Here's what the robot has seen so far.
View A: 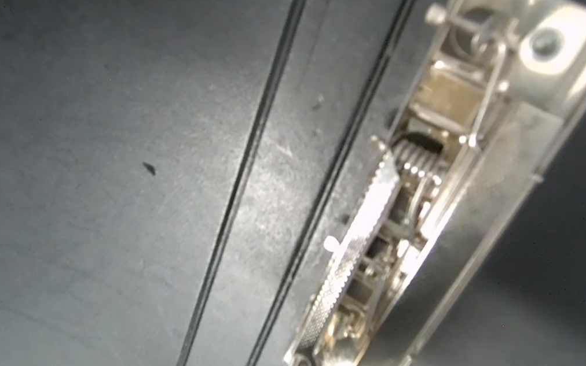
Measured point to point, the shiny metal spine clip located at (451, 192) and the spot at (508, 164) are 0.011 metres apart.
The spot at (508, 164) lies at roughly 0.073 metres from the camera.
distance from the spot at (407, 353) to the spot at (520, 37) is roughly 0.069 metres
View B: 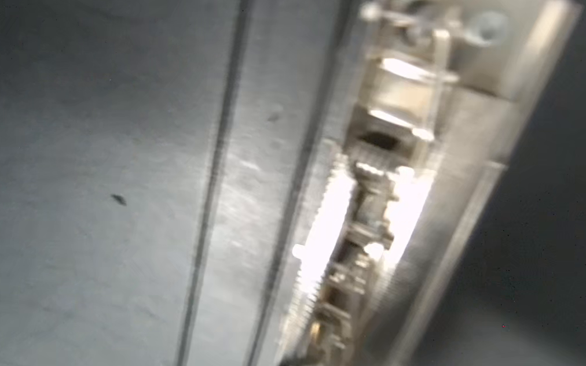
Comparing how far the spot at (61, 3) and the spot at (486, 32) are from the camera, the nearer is the spot at (486, 32).
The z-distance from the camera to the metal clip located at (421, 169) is 0.076 metres.
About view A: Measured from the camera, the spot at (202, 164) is 0.099 metres away.
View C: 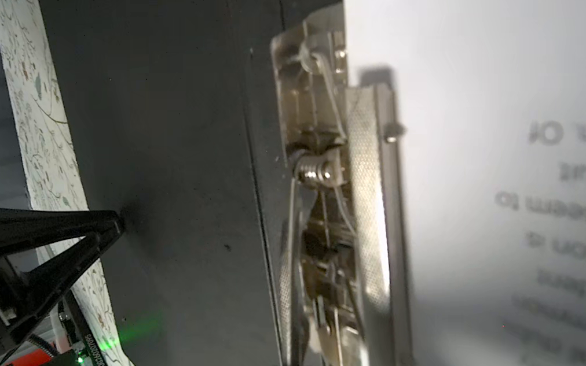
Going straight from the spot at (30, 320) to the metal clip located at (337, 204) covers 0.215 metres.
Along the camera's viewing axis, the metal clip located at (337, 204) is 0.090 metres out.
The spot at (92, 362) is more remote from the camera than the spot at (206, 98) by 0.298 metres.
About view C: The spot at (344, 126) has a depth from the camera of 0.083 metres.
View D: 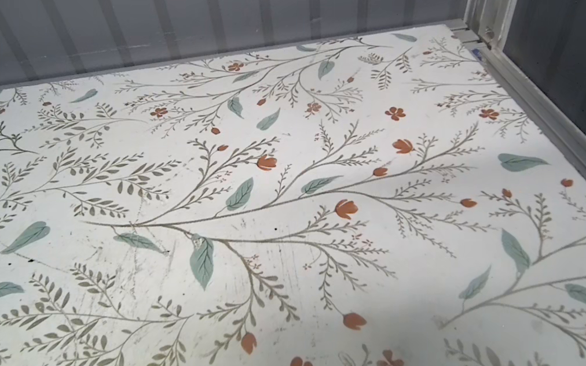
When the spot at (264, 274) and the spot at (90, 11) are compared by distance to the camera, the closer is the spot at (264, 274).
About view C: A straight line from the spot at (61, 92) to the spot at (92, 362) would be 0.285 metres long.
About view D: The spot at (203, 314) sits 0.222 metres from the camera.
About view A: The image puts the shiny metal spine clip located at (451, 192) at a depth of 0.076 metres.
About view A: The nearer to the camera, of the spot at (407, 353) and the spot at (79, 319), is the spot at (407, 353).
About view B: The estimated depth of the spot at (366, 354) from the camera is 0.095 metres.
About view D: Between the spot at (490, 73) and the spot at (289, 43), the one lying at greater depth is the spot at (289, 43).
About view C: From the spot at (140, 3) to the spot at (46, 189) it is 0.378 metres.
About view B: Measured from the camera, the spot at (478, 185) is 0.075 metres away.
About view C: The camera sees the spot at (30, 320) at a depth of 0.221 metres.
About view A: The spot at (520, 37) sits 0.068 metres from the camera.
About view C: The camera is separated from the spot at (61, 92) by 0.282 metres.
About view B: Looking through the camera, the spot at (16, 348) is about 0.138 metres away.
